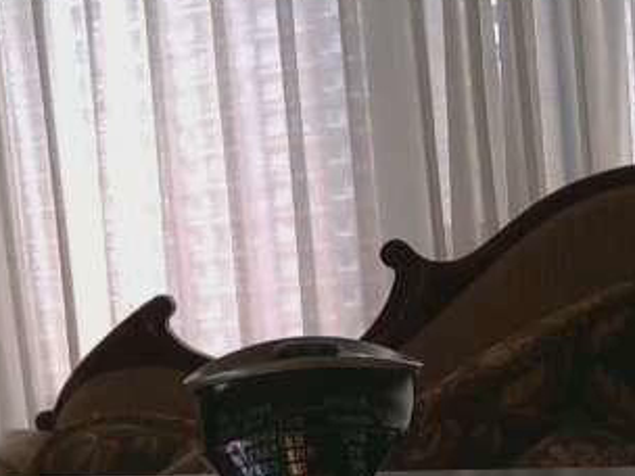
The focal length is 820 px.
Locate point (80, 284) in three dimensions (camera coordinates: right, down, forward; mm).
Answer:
(-742, 146, 2524)

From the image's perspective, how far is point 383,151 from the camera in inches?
93.35

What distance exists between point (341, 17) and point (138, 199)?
2.595 feet

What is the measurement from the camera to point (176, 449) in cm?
158.2

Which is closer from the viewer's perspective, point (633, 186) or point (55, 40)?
point (633, 186)

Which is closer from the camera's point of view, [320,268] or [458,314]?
[458,314]

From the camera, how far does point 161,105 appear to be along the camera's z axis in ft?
8.16

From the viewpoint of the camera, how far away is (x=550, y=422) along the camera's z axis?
4.601ft

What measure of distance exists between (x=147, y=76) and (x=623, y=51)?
1334 millimetres

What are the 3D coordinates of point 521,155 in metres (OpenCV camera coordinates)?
(0.553, -0.220, 2.317)

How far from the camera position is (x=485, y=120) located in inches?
91.88

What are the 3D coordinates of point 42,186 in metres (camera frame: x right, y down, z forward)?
(-0.865, -0.161, 2.564)

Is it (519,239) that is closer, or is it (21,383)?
(519,239)

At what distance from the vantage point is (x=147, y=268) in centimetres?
248.7

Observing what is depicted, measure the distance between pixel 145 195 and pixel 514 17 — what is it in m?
1.16

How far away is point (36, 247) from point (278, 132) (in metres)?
0.86

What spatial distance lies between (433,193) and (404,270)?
0.62m

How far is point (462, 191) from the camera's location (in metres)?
2.34

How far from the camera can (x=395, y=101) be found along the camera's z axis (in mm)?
2368

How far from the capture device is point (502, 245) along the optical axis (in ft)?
5.68

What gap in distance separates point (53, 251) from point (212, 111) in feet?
2.20
